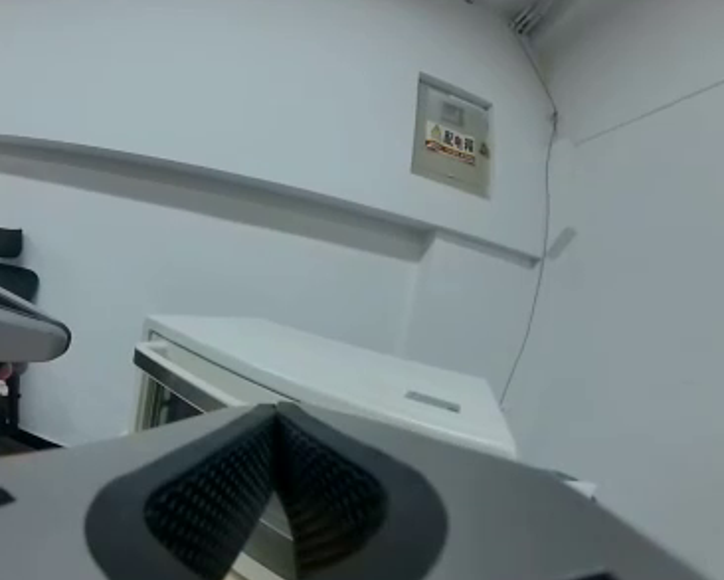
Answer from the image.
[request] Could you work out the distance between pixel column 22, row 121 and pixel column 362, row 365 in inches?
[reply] ~65.5 in.
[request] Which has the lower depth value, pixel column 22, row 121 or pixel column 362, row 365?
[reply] Pixel column 362, row 365.
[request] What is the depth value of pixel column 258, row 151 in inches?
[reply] ~40.7 in.
